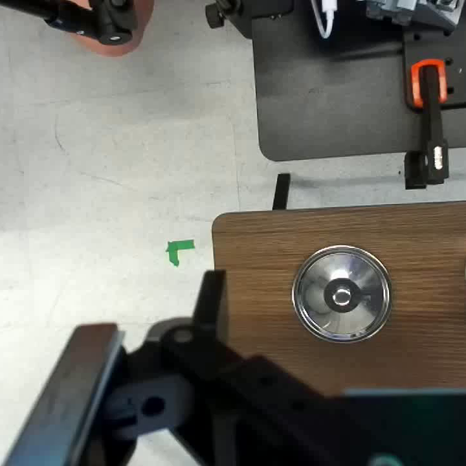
### Width of the metal lid seen at [342, 299] greater than 200 mm?
A) No
B) Yes
A

### Estimate how far from the lens the metal lid seen at [342, 299] is.
A) 483 mm
B) 1280 mm
C) 786 mm
A

